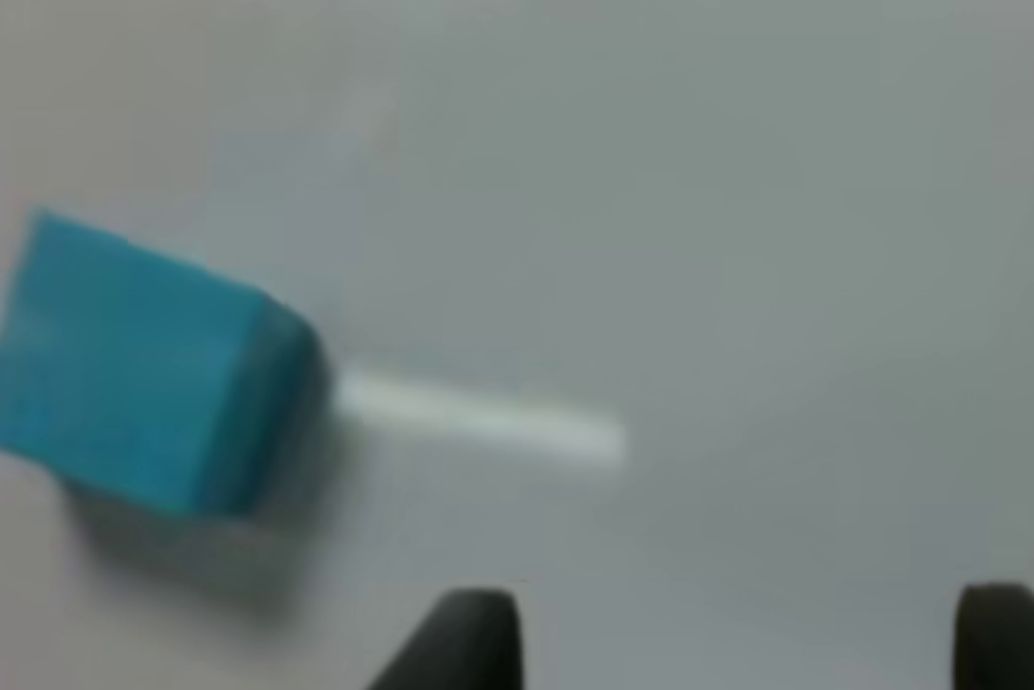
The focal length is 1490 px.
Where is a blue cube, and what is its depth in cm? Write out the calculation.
Location: (141, 374)
Edge pixels: (0, 323), (287, 432)
Span in pixels = sqrt((287 - 0)^2 + (432 - 323)^2) = 307 px
Actual span ≈ 5.7 cm
Depth = focal length * actual span / span in pixels = 1490 * 5.7 / 307 = 27.7 cm
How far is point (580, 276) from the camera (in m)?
0.304
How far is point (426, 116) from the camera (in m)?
0.303
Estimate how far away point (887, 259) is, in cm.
31.0
